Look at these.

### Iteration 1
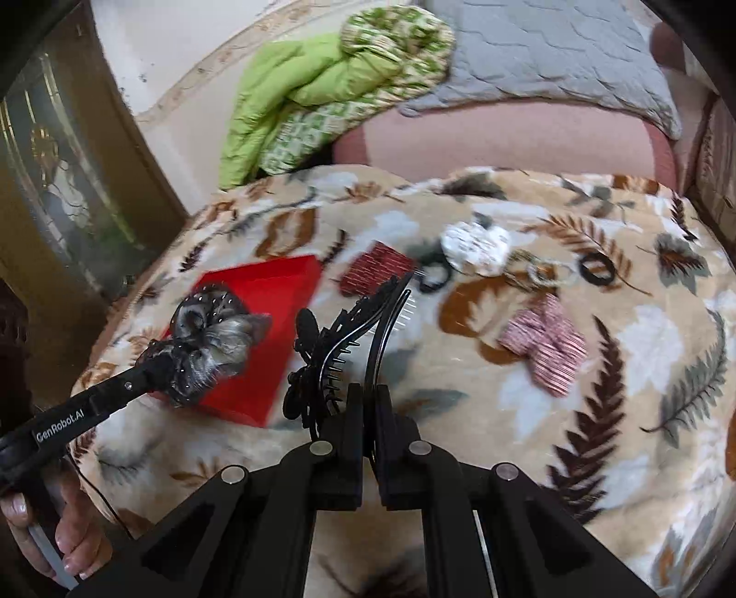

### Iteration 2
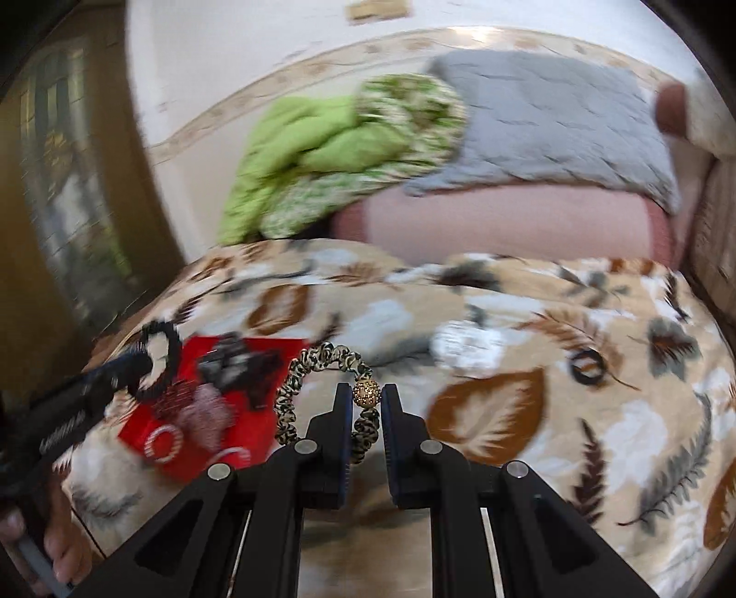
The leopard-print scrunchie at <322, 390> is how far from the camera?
347 mm

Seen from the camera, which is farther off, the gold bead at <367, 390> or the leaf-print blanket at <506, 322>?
The leaf-print blanket

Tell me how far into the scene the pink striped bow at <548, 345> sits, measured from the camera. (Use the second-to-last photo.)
212 mm

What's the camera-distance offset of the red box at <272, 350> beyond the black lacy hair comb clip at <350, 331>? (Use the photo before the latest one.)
192 mm

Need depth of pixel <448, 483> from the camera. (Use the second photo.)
63 mm

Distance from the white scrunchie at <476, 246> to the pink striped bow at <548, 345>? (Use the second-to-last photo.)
136 mm

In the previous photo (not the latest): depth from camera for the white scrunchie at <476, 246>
291 mm

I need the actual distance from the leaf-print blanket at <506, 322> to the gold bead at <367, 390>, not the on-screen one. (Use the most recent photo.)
320 mm

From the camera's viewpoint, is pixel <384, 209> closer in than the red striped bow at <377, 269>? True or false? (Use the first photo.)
False

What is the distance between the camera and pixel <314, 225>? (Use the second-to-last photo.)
463 mm

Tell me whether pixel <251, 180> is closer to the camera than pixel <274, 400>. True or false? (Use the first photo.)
False

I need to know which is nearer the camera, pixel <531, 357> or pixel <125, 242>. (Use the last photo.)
Pixel <531, 357>

